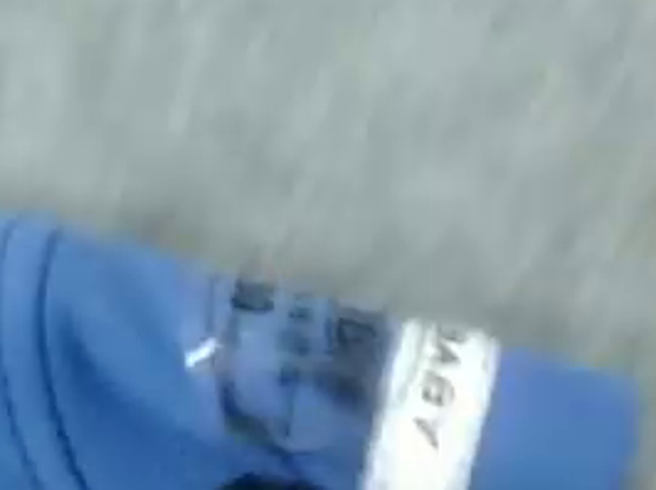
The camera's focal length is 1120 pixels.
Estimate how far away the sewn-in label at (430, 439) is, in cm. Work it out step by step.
Physical span ≈ 1.1 cm
Opposite edges: (375, 426), (476, 451)
Span in the image = √((476 - 375)² + (451 - 426)²) = 104 px
Distance = focal length × physical span / span in the image = 1120 × 1.1 / 104 = 11.8 cm
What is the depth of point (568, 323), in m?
0.123
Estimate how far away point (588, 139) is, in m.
0.121
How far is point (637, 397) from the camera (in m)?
0.124
